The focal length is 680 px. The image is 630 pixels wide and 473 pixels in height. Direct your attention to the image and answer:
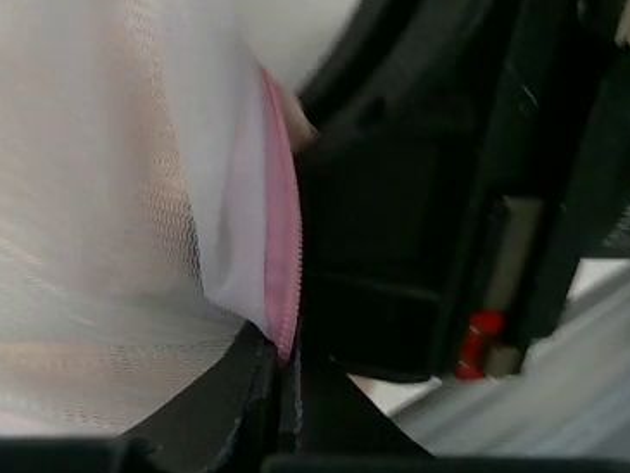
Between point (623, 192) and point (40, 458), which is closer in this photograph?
point (40, 458)

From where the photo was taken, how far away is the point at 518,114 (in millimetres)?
135

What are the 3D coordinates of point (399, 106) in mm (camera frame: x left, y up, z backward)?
(-17, 26, -135)

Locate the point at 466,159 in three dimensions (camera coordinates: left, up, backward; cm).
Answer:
(-3.2, 1.6, -14.1)

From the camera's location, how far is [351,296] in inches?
6.21

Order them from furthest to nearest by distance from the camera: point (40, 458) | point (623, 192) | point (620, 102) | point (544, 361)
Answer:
1. point (544, 361)
2. point (623, 192)
3. point (620, 102)
4. point (40, 458)

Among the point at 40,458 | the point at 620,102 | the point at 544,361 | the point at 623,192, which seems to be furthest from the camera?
the point at 544,361

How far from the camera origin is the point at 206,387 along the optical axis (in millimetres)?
96

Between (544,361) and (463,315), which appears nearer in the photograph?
(463,315)

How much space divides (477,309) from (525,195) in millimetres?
28

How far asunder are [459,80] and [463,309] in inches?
1.99

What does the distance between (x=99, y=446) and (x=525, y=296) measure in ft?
0.43

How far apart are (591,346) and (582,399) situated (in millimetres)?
37

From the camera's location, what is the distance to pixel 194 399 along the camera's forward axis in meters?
0.09

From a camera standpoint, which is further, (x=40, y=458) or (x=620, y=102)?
(x=620, y=102)

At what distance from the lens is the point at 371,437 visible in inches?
3.11

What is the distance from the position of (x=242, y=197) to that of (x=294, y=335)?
4.1cm

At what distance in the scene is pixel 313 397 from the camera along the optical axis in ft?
0.30

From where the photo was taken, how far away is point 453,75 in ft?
0.45

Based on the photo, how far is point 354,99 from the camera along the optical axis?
14.9 cm

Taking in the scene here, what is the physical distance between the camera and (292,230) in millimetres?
140

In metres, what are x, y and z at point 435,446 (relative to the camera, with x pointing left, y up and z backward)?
(-0.071, -0.124, -0.397)
